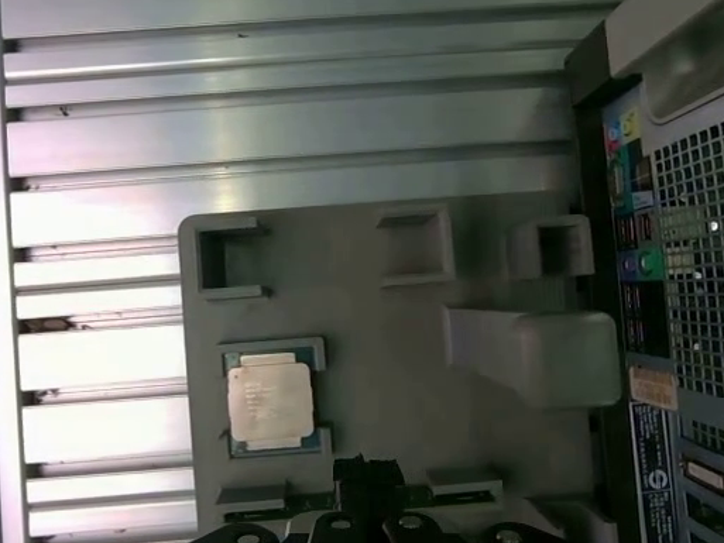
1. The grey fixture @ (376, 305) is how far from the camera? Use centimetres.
~30.6 centimetres
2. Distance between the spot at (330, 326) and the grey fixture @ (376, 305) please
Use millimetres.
~27 millimetres
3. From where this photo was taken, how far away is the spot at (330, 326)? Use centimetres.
~30.4 centimetres
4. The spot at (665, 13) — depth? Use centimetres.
~22.8 centimetres
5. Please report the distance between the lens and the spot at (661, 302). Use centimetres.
~27.0 centimetres
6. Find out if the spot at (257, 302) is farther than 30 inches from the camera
No
